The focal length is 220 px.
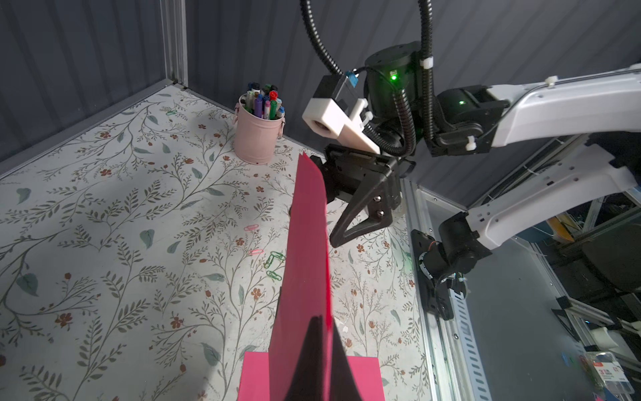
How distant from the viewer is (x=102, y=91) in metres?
0.464

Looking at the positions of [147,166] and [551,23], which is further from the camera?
[551,23]

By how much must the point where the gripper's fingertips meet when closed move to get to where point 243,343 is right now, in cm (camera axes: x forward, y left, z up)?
(21.5, 10.5, -13.4)

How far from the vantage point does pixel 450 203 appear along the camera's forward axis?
0.769 meters

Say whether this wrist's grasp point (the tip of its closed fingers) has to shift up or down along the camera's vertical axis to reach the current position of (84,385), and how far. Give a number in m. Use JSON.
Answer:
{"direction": "down", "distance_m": 0.132}

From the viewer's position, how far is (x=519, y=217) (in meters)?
0.383

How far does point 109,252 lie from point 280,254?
0.245 meters

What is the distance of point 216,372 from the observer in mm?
281

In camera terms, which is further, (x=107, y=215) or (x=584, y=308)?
(x=584, y=308)

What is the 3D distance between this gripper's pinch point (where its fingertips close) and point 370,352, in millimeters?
337

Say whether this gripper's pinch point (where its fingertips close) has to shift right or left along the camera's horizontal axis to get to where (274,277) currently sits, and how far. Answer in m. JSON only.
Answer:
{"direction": "left", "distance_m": 0.077}

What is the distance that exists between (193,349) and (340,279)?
0.811 ft

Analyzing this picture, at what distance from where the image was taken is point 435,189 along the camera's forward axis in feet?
2.494

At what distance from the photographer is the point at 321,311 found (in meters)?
0.086

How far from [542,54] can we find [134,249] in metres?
0.854

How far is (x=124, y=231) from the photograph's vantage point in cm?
33.8

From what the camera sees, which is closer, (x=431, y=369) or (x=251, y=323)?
(x=251, y=323)

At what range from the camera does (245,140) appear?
0.489m

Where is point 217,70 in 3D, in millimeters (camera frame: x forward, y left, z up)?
(624, 286, 338)

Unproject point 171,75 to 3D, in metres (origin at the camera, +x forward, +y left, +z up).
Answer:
(0.632, 0.418, 0.329)

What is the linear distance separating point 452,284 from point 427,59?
0.487 metres

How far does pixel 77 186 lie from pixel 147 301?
215 millimetres

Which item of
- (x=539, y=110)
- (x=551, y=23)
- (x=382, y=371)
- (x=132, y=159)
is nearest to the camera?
(x=539, y=110)

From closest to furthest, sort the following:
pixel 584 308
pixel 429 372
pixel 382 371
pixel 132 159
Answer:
pixel 382 371
pixel 429 372
pixel 132 159
pixel 584 308

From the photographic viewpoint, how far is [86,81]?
428 mm

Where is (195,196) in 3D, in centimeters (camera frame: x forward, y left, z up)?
(41.9, 23.2, 0.6)

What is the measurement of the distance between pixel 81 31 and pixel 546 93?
70.6 cm
